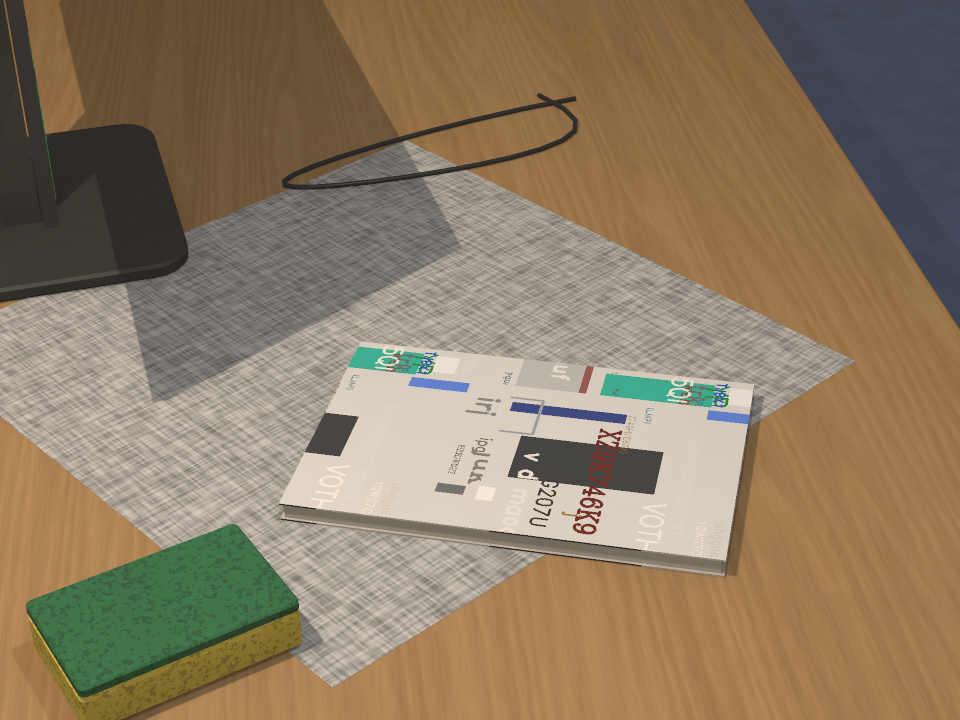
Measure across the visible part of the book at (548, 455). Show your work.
Real size ~ 23.5 cm
Edges: (318, 426), (739, 480)
Size in pixels = sqrt((739 - 318)**2 + (480 - 426)**2) = 424 px
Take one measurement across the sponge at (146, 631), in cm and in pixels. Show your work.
Real size ~ 11.6 cm
Edges: (48, 669), (282, 580)
Size in pixels = sqrt((282 - 48)**2 + (669 - 580)**2) = 250 px
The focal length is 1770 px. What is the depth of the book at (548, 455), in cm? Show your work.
Depth = focal length * real size / size in pixels = 1770 * 23.5 / 424 = 98.1 cm
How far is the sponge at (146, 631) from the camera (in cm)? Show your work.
Depth = focal length * real size / size in pixels = 1770 * 11.6 / 250 = 82.1 cm
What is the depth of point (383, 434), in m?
0.986
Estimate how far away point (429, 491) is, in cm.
94.2
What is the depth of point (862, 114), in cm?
304.2
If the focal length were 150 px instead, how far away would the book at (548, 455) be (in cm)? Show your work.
Depth = focal length * real size / size in pixels = 150 * 23.5 / 424 = 8.3 cm
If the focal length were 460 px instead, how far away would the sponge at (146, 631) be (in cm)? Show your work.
Depth = focal length * real size / size in pixels = 460 * 11.6 / 250 = 21.3 cm
